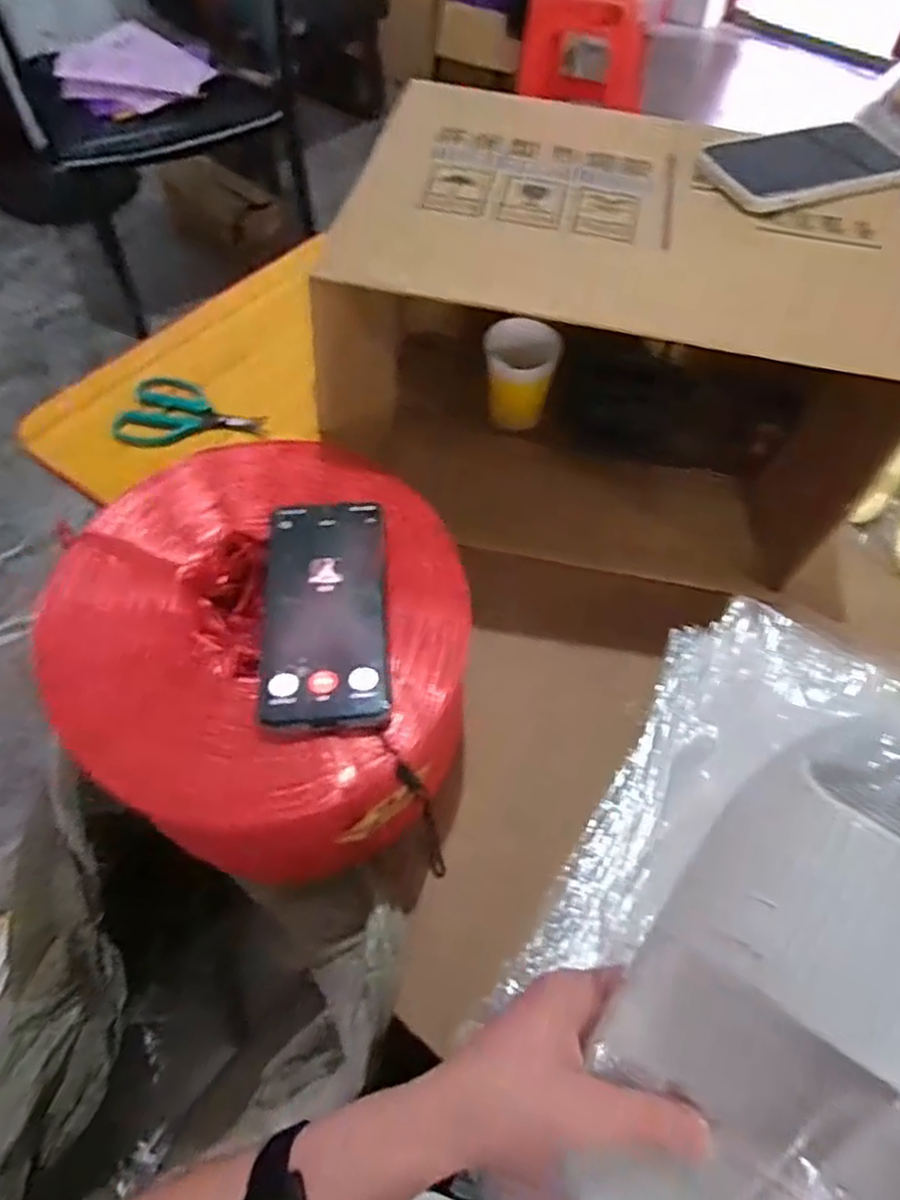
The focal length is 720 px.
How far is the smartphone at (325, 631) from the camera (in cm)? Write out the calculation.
Edge pixels: (325, 504), (324, 732)
True span across the view ≈ 14.4 cm
Span in the image = √((325 - 324)² + (732 - 504)²) = 228 px
Distance from the camera = focal length × true span / span in the image = 720 × 14.4 / 228 = 45.5 cm
